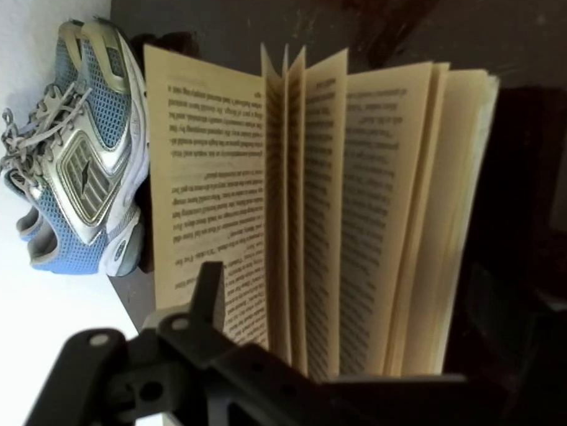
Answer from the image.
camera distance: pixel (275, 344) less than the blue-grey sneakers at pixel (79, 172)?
yes
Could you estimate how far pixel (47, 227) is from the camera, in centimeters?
From the viewpoint of this photo, pixel (47, 227) is 49.5 centimeters away.
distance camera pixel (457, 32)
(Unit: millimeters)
The range from the camera to pixel (457, 32) is 198 millimeters.
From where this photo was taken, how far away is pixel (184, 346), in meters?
In camera coordinates, pixel (184, 346) has a depth of 0.105 meters.
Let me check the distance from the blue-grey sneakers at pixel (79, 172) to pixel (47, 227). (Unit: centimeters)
Going straight from the blue-grey sneakers at pixel (79, 172) to pixel (47, 227) covers 9.8 centimeters.
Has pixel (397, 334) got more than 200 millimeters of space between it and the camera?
no
